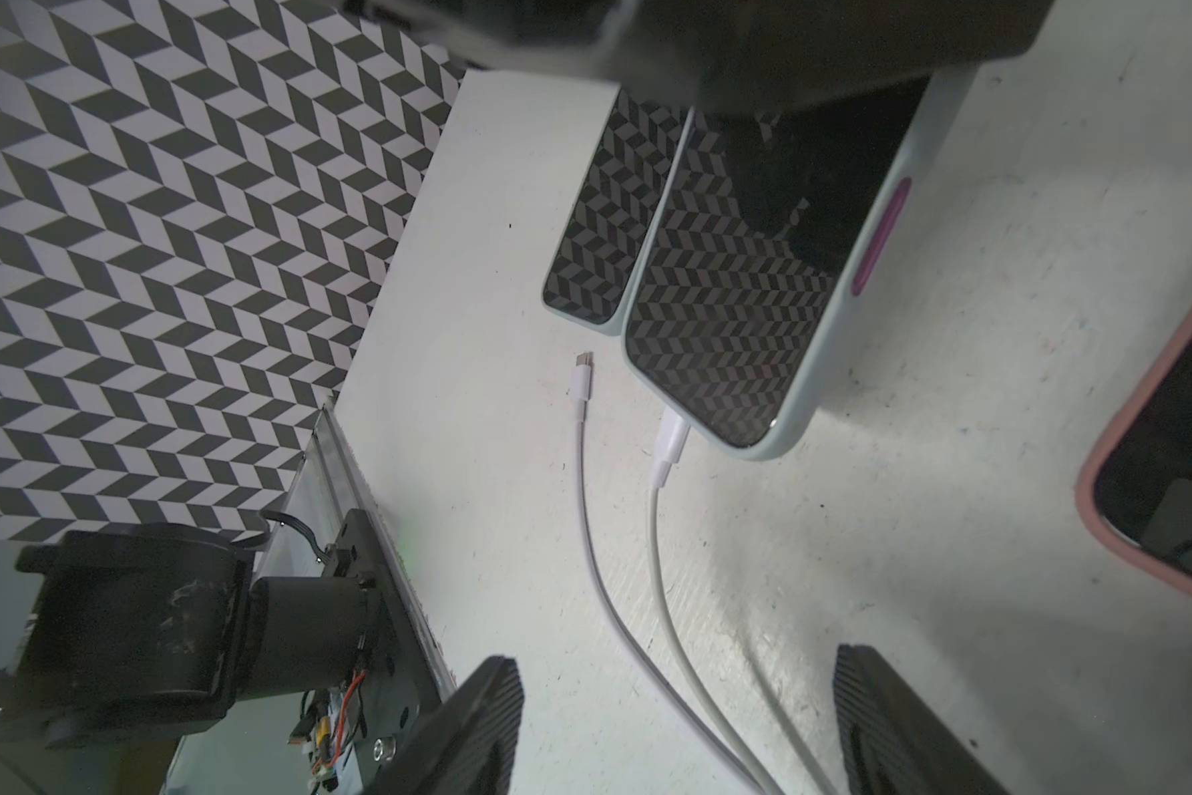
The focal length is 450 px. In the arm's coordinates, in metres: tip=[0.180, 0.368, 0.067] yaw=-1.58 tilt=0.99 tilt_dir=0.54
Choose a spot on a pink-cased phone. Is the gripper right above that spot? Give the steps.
Pink-cased phone: pixel (1085, 490)
Where the gripper would land: (763, 634)
Gap right in the image ~ 0.083 m
Gap up in the image ~ 0.035 m
Image right, in the arm's axes = (cos(yaw), sin(yaw)) = (cos(-1.58), sin(-1.58)) = (-0.009, -1.000)
Image up, in the arm's axes = (-sin(yaw), cos(yaw)) = (1.000, -0.009)
Move = gap right * image right + gap up * image up = 0.083 * (-0.009, -1.000) + 0.035 * (1.000, -0.009) = (0.034, -0.083) m
New position = tip + move = (0.180, 0.368) + (0.034, -0.083) = (0.214, 0.285) m
Length of the move = sqrt(0.034**2 + (-0.083)**2) = 0.090 m
Lined up (within 0.02 m)? 0.090 >= 0.02, so no
